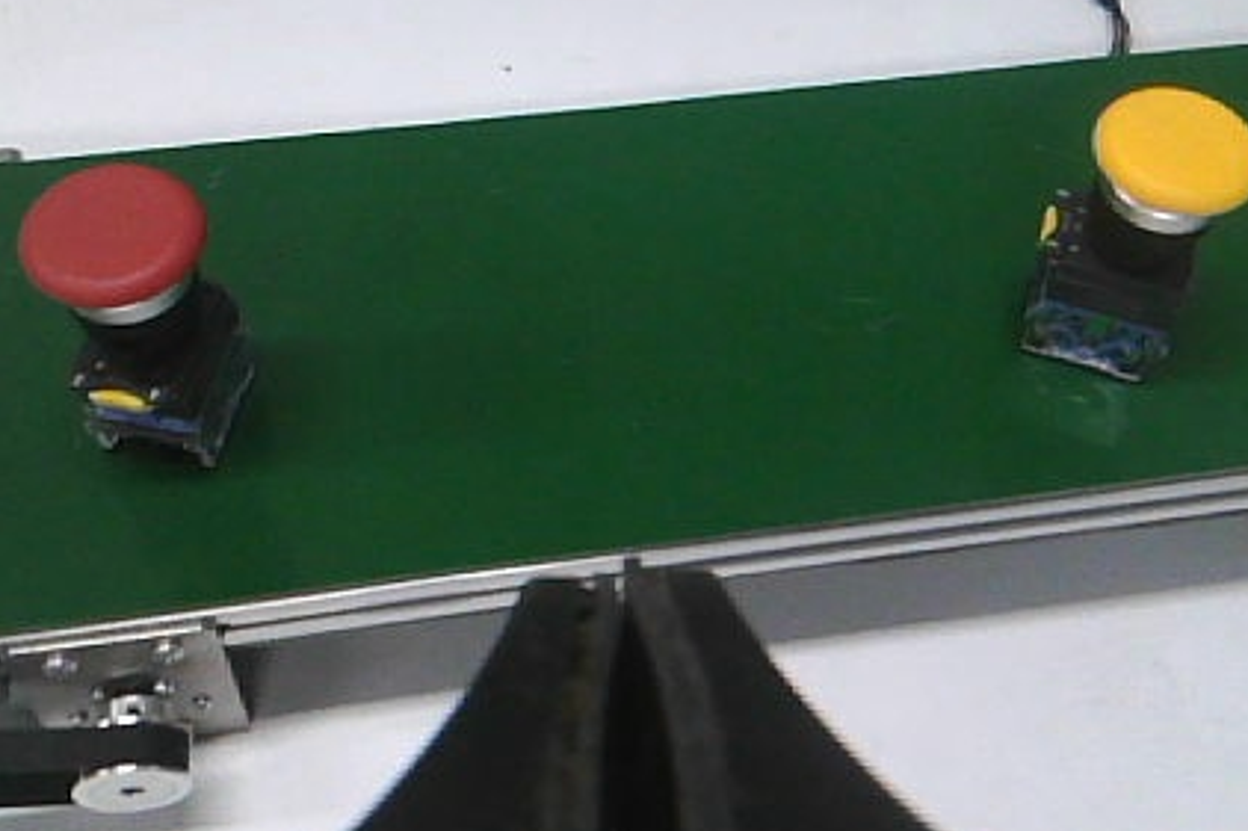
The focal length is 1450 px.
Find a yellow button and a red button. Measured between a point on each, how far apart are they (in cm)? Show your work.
Yellow button: pixel (1178, 149), depth: about 33.3 cm
Red button: pixel (113, 238), depth: about 31.3 cm
Difference across the image: about 23.8 cm
Depth difference = 33.3 - 31.3 = 2.0 cm
Total distance = sqrt(difference across the image^2 + depth difference^2) = sqrt(23.8^2 + 2.0^2) = 23.9 cm
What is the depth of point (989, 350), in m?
0.389
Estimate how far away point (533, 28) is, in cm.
54.9
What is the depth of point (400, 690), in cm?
40.4
